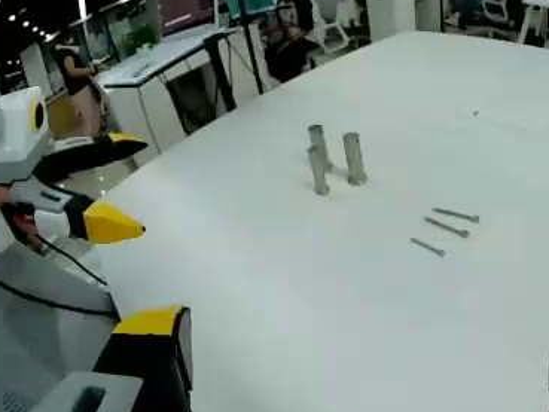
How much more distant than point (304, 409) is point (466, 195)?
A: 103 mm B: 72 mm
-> B
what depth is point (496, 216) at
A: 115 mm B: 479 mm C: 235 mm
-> C
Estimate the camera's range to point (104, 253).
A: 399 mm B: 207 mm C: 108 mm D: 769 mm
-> A
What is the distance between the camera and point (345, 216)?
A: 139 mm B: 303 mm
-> B
